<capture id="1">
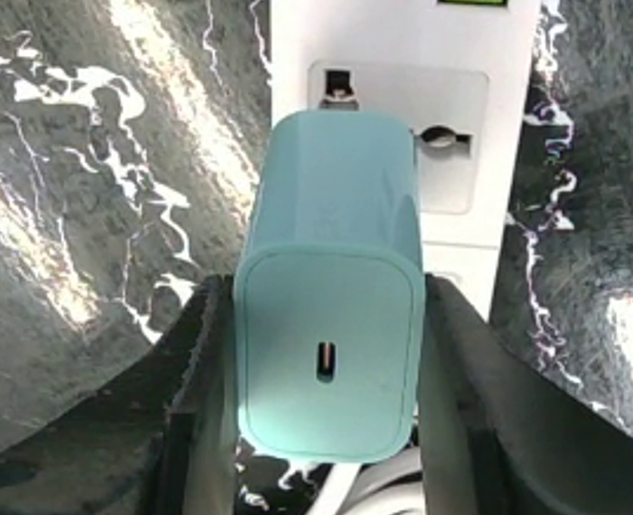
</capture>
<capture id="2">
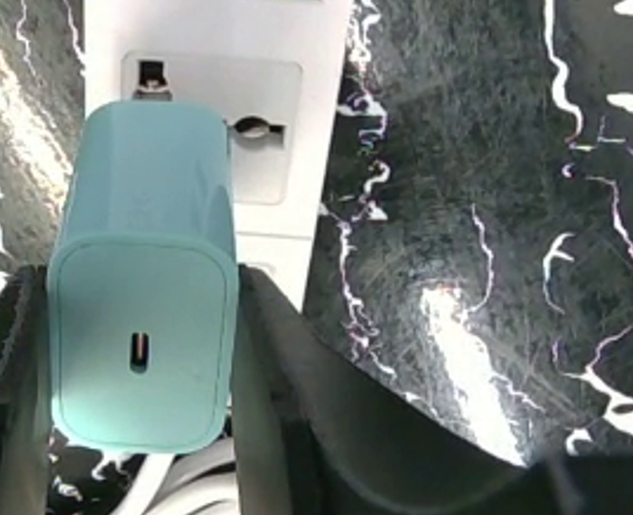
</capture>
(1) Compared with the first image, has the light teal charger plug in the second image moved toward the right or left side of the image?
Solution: Left
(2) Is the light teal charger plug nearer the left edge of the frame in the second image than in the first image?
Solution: Yes
